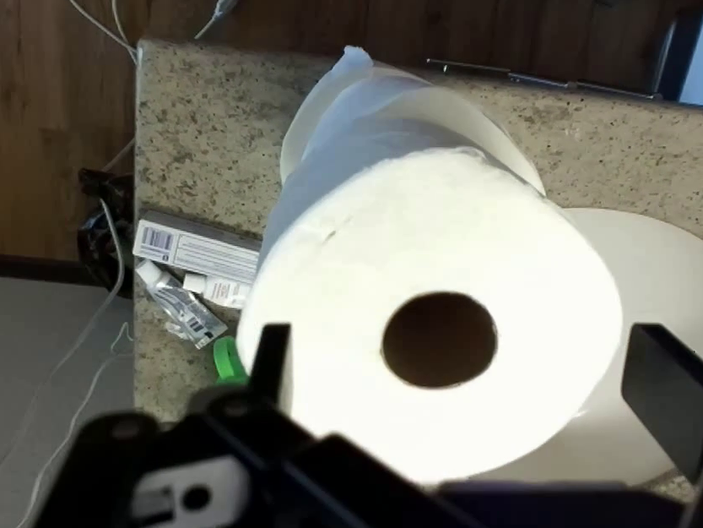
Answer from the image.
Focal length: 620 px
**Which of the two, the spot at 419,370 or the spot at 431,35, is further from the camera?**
the spot at 431,35

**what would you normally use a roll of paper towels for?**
Wiping up spills and drying things

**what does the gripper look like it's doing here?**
It seems to be lining up to grasp or place a white paper roll on the counter.

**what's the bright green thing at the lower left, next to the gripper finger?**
It's a green, rounded object that looks like a cap or ring, partly hidden by the gripper.

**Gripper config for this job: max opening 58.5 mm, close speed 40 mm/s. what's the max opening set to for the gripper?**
The max opening is set to 58.5 mm.

